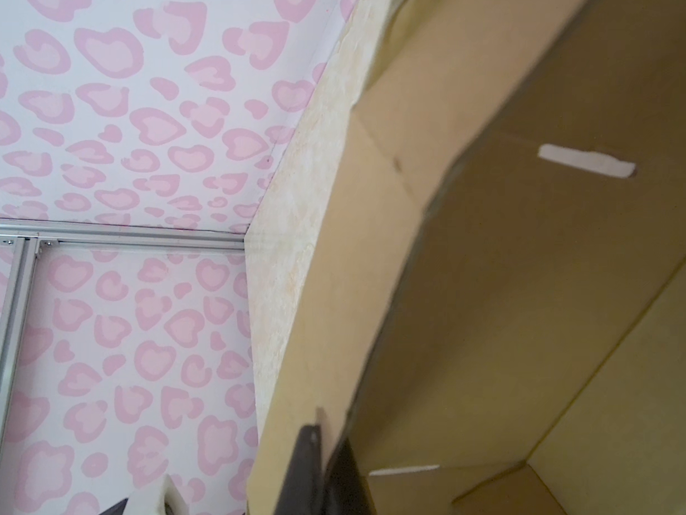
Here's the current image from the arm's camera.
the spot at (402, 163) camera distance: 6 cm
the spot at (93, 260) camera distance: 71 cm
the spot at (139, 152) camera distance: 56 cm
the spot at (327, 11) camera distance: 42 cm
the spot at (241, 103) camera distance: 52 cm
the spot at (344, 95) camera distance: 40 cm
